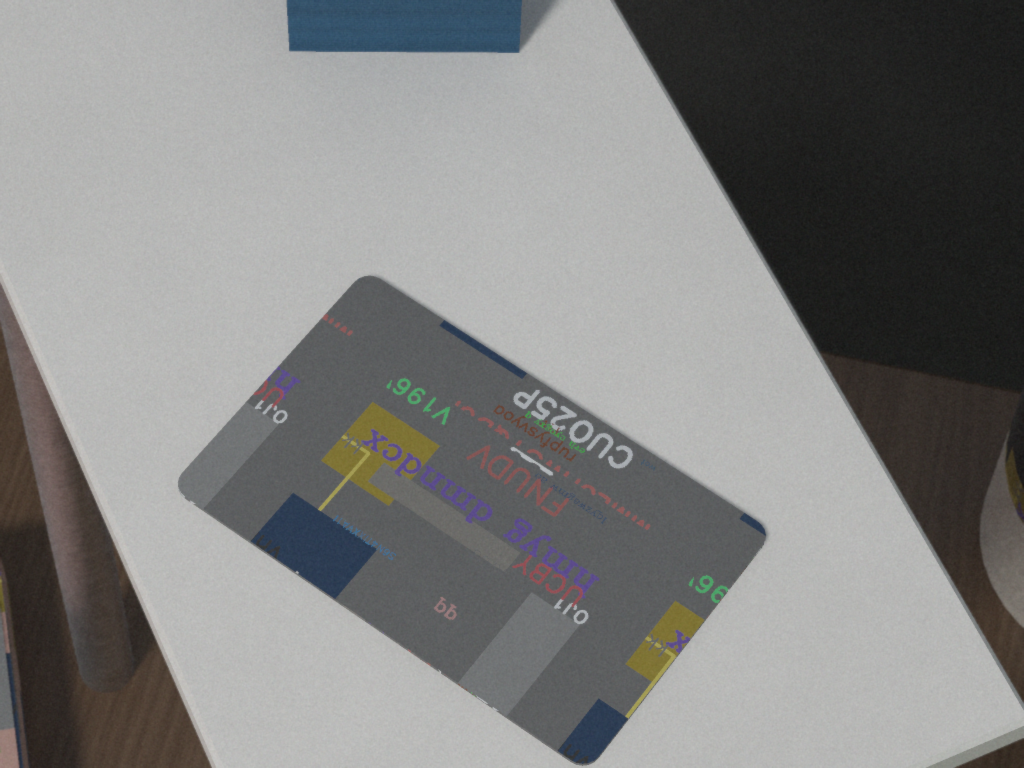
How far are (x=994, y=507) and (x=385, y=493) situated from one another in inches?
12.44

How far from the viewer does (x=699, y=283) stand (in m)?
0.531

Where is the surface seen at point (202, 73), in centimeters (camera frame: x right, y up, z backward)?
(-5.6, 5.7, -55.1)

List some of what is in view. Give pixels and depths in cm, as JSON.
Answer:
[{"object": "card", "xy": [474, 517], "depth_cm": 50.6}]

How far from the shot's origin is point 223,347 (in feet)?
1.713

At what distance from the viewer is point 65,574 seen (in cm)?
72.1

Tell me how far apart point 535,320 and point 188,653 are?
8.6 centimetres

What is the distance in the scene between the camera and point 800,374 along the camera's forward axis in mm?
523

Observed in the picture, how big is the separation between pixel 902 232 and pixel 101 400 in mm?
803

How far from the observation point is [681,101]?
123.6 centimetres

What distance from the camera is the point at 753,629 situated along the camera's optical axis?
498mm

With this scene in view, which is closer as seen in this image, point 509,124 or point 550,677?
point 550,677

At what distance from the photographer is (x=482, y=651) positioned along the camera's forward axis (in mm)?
494

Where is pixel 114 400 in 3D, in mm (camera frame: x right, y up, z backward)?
(-68, -3, -516)

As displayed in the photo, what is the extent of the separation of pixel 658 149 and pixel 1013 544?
26.6 cm

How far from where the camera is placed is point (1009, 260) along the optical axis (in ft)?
4.203

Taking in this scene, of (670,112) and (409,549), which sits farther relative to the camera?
(670,112)

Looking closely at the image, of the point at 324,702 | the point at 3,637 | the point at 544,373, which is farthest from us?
the point at 3,637
